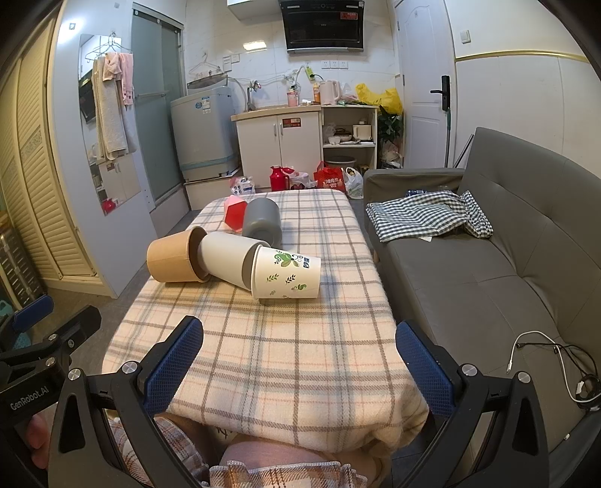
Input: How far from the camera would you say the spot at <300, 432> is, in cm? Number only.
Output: 16.0
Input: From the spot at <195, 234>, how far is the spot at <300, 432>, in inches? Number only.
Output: 11.7
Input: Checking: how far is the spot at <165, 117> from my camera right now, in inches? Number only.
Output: 58.5
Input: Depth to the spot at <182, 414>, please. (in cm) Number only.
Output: 16.8
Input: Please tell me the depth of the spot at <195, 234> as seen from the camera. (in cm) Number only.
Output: 32.5
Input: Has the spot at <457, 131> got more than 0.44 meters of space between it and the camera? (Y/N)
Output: Y.
